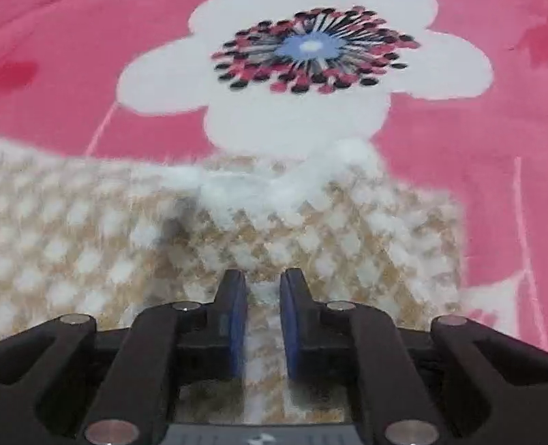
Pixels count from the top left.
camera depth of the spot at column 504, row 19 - 35.0 cm
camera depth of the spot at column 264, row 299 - 13.6 cm
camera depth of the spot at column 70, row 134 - 28.8 cm
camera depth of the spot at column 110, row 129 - 28.9 cm
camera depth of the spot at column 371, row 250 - 14.0 cm
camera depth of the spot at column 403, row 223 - 14.3 cm
